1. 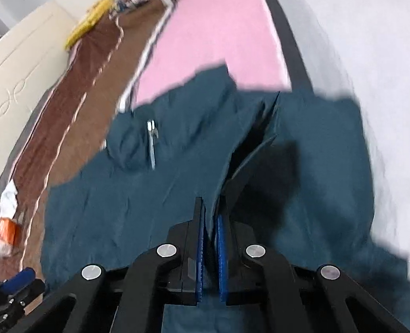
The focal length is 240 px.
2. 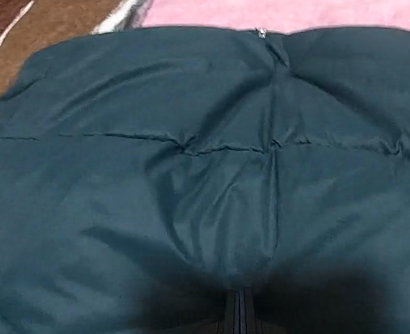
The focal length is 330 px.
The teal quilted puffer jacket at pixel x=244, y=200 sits 5.7 in from the camera.
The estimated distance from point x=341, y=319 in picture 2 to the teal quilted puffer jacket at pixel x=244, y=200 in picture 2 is 2.7 in.
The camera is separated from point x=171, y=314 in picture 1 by 8.2 in.
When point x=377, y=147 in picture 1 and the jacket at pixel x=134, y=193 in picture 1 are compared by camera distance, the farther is the jacket at pixel x=134, y=193 in picture 1.
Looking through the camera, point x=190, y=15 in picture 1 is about 24.7 in away.
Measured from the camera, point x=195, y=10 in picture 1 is 25.2 in away.
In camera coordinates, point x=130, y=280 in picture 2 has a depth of 5.4 in.
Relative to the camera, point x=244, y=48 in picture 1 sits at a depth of 15.2 in.
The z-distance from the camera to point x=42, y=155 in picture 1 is 27.9 in.
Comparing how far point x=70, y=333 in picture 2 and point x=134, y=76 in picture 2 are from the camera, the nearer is point x=70, y=333 in picture 2.
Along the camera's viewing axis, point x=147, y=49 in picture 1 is 25.7 in out.
